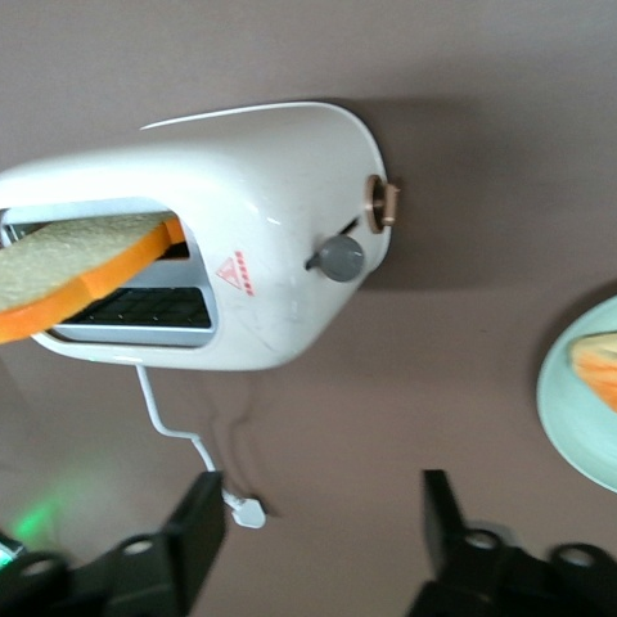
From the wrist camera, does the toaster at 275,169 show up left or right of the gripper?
left

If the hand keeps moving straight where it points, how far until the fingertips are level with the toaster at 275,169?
9.9 cm

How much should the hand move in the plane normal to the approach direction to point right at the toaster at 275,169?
left: 3.0 cm / up: 11.0 cm

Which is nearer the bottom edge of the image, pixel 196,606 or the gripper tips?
pixel 196,606

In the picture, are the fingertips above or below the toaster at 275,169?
below

